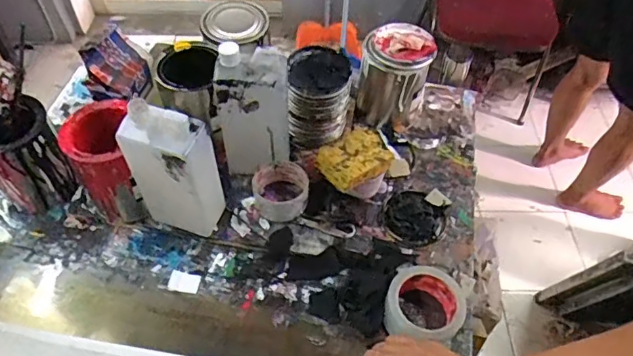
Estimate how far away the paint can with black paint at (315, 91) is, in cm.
80.4
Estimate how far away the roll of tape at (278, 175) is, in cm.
76.2
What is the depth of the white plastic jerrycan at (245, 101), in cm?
72.4
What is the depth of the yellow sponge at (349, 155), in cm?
73.8
